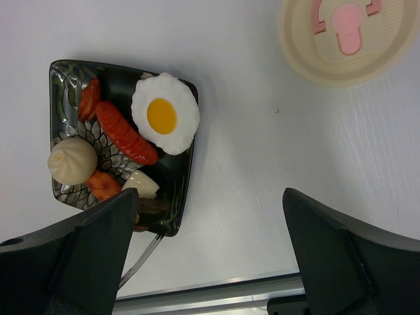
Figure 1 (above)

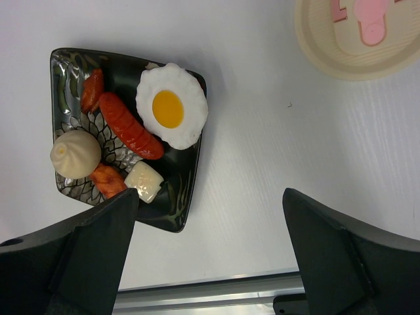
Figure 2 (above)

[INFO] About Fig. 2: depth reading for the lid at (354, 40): 21.3 cm
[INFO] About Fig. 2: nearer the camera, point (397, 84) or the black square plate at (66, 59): Point (397, 84)
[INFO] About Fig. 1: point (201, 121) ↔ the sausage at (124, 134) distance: 8.9 cm
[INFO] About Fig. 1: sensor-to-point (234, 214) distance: 31.5 cm
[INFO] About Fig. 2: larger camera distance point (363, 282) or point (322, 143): Point (322, 143)
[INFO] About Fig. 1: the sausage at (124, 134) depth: 29.1 cm
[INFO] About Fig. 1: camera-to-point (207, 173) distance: 31.1 cm
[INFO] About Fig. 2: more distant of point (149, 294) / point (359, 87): Point (149, 294)
